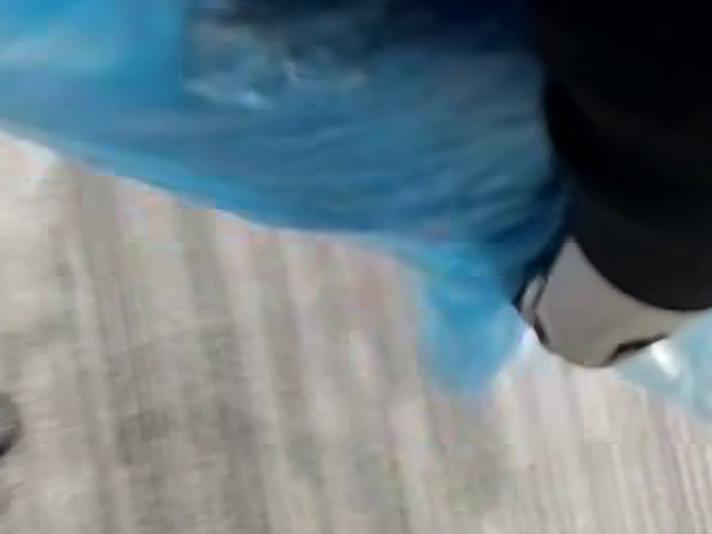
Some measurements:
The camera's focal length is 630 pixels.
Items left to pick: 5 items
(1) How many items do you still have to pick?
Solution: 5 items
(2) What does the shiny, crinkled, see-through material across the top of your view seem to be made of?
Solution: Thin plastic film
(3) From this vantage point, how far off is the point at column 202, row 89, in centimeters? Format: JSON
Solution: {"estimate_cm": 10.0}
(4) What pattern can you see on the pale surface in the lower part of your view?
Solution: It has blurry streaks or stripes in lighter and darker shades of grey and beige.
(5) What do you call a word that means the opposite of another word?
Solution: An antonym
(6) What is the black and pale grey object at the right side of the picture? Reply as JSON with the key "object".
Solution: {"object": "part of your gripper"}
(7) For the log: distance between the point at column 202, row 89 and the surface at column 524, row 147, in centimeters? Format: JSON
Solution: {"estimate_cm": 4.8}
